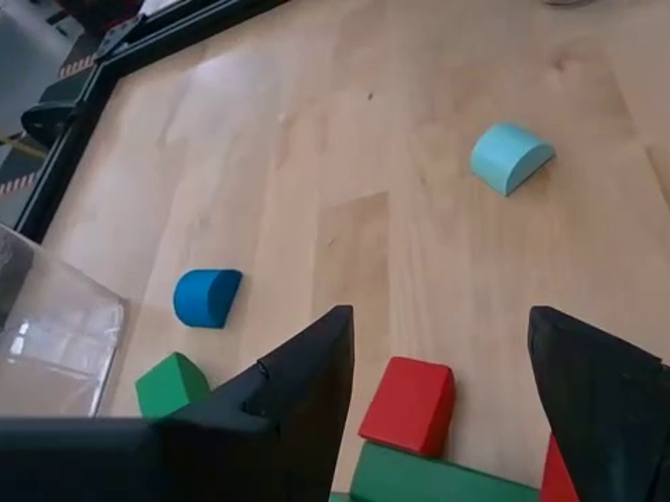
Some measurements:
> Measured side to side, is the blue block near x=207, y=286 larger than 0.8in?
Yes.
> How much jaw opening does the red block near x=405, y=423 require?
1.3in.
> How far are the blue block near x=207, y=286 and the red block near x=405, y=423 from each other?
6.1in.
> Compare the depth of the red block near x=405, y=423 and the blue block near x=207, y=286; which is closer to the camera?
The red block.
